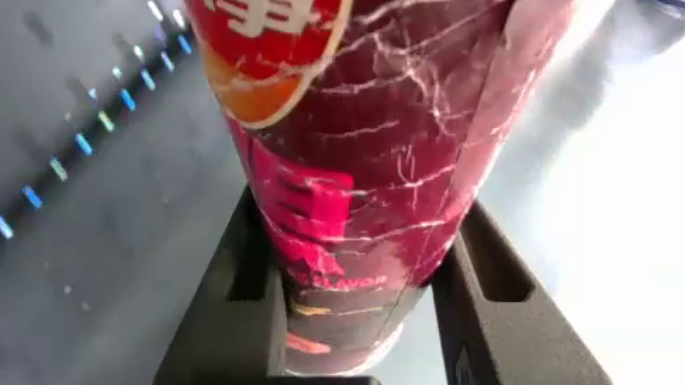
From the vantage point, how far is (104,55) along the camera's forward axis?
16.6cm

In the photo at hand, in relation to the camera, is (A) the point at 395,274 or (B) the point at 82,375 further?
(B) the point at 82,375

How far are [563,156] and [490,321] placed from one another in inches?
8.19

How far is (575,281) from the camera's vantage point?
0.21m

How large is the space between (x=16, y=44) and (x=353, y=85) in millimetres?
135

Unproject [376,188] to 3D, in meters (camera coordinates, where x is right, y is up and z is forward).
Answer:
(0.004, 0.000, 0.061)

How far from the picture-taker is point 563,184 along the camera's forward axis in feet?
0.81

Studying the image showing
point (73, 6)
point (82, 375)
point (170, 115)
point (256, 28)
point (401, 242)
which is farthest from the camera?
point (170, 115)

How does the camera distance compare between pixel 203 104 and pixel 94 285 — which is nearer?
pixel 94 285

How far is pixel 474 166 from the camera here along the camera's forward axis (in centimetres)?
6.3

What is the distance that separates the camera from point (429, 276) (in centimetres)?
9.2

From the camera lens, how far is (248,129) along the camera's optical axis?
0.06 meters

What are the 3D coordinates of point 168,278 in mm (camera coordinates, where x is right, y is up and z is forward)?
(-74, -37, 195)

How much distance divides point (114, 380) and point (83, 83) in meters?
0.11

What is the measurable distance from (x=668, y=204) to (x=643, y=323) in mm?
73

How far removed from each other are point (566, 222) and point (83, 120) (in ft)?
0.72

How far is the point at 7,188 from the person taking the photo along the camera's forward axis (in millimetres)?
148

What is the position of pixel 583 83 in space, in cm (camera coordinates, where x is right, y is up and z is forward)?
(14.9, 6.8, 29.3)

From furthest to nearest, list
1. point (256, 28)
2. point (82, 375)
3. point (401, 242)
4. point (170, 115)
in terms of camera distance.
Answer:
point (170, 115)
point (82, 375)
point (401, 242)
point (256, 28)

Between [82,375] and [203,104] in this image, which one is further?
[203,104]

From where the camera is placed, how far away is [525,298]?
82mm

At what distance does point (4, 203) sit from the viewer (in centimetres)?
14.8

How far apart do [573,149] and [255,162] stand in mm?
241
